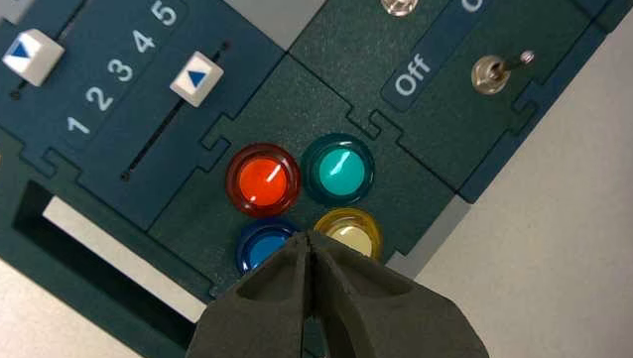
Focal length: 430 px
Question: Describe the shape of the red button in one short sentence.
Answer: The red button is round.

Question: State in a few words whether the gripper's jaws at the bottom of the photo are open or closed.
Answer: Closed, with the tips together

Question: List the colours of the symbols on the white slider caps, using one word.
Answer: Blue

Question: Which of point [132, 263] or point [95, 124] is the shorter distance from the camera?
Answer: Point [95, 124]

